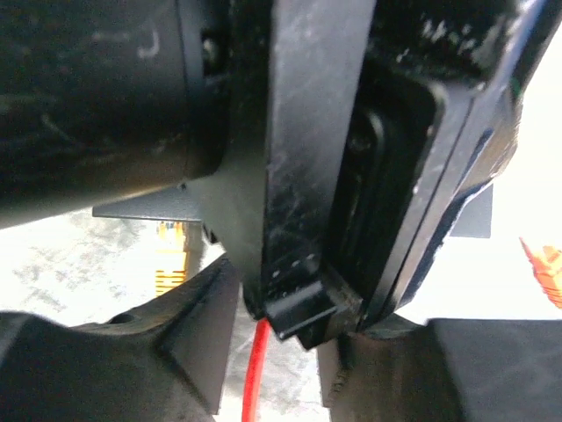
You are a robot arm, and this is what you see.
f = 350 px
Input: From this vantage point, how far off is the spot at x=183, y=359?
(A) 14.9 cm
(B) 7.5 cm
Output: B
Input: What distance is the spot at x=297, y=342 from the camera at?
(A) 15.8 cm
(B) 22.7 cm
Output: A
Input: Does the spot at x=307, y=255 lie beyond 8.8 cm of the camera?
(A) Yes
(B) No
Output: B
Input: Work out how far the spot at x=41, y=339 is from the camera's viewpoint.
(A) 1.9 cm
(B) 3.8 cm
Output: B
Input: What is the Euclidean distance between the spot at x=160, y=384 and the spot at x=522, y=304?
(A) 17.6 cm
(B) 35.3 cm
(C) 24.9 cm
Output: A
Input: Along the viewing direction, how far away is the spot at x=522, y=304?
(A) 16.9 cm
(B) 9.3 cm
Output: A
